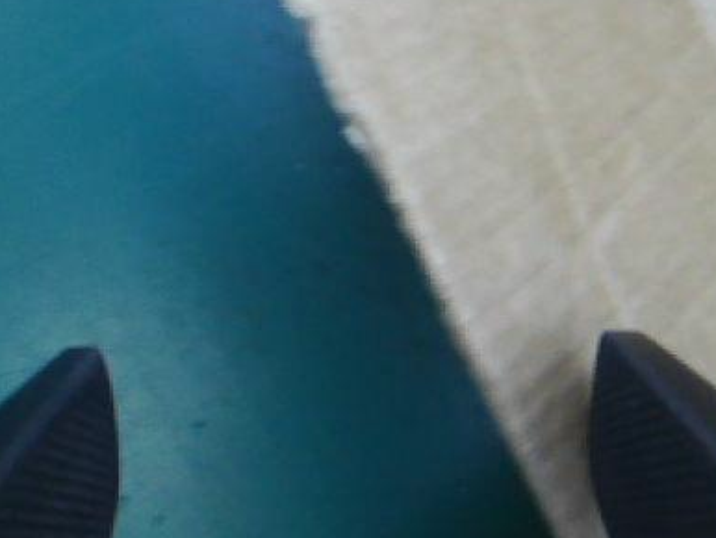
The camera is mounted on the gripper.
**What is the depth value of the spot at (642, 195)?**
Its depth is about 159mm.

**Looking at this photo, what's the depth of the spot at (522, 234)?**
I'd estimate 131mm.

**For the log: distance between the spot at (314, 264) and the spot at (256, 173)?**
That's roughly 27mm.

